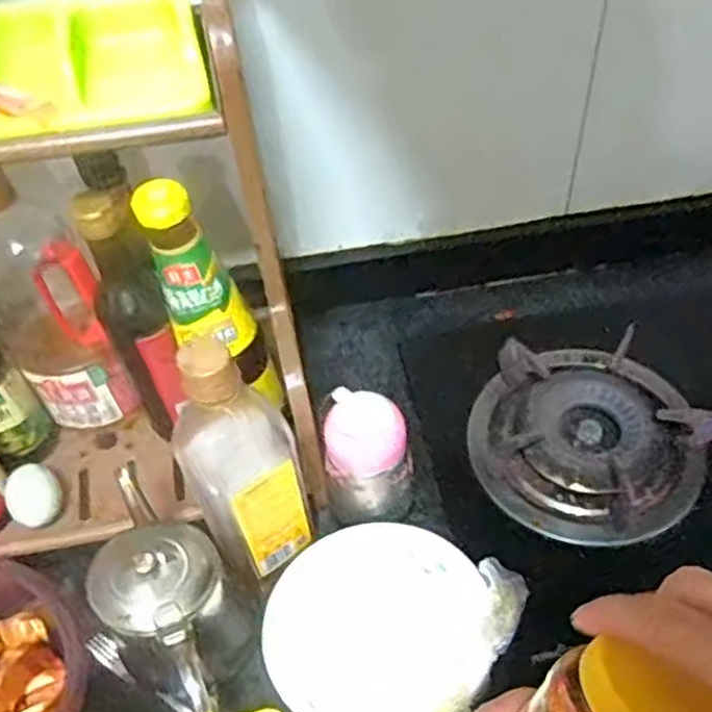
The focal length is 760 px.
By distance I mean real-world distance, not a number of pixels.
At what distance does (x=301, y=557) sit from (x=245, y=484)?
113 millimetres

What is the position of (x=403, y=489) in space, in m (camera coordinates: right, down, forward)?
(0.041, 0.114, 0.639)

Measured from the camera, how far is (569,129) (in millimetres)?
810

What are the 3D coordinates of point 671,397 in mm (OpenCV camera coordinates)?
(316, 41, 742)

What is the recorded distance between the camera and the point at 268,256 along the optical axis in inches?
24.22

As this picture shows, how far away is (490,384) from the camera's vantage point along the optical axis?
0.768 metres

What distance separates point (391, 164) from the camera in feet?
2.626

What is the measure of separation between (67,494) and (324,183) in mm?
380

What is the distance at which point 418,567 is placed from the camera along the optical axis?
0.614 meters

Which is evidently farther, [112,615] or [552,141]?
[552,141]

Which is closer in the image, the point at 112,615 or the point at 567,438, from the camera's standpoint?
the point at 112,615

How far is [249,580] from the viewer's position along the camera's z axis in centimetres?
62.8

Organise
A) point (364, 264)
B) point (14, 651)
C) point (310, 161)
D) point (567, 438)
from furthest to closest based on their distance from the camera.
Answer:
point (364, 264)
point (310, 161)
point (567, 438)
point (14, 651)

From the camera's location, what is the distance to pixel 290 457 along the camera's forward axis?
56.1 centimetres

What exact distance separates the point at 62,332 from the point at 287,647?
0.335 m

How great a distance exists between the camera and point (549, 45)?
0.765 m

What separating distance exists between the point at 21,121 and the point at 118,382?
26.5 cm

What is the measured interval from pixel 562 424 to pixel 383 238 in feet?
0.907

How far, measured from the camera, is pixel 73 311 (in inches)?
27.68

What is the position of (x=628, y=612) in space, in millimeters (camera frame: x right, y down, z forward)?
(116, 108, 302)

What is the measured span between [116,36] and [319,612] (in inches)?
17.06

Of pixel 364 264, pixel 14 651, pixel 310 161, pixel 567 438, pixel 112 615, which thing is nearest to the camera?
pixel 112 615

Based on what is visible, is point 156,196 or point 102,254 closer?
point 156,196
